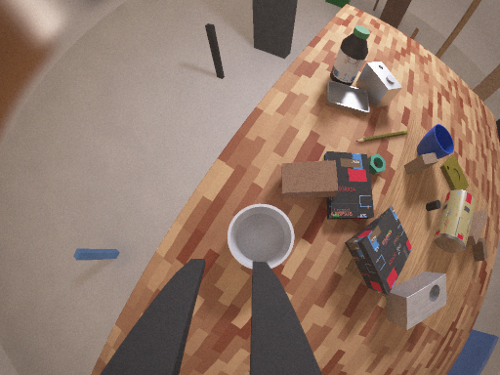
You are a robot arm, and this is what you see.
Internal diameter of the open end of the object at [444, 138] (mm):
60 millimeters
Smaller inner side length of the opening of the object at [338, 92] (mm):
56 millimeters
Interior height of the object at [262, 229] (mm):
60 millimeters
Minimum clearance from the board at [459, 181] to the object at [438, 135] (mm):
35 millimeters
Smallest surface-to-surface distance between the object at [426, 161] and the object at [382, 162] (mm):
59 millimeters
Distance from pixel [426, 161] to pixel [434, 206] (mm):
92 millimeters
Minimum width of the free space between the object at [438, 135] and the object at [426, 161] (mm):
7 millimeters
